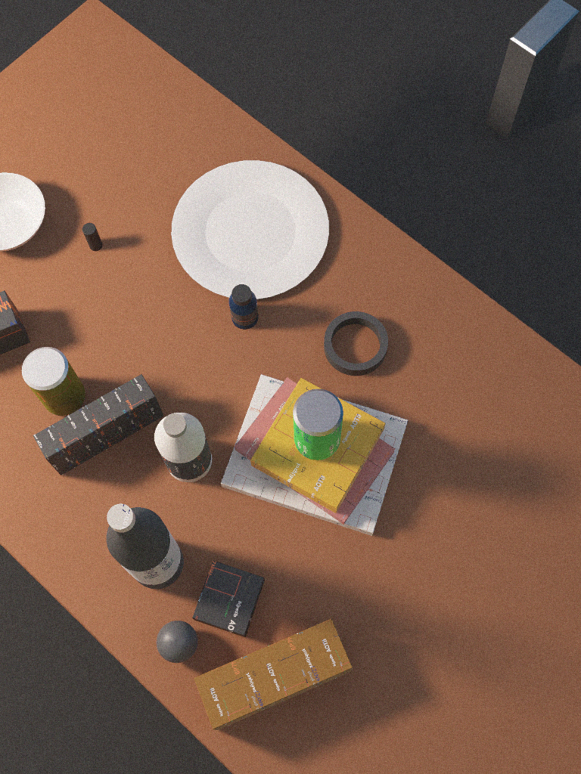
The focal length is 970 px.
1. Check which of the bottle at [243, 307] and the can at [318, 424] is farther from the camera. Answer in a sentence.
The bottle is more distant.
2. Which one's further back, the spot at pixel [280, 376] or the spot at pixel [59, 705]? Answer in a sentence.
The spot at pixel [59, 705] is further away.
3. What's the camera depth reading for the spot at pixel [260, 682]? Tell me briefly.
Somewhere near 1.27 m.
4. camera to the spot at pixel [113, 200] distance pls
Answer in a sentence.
The spot at pixel [113, 200] sits about 1.61 m away.
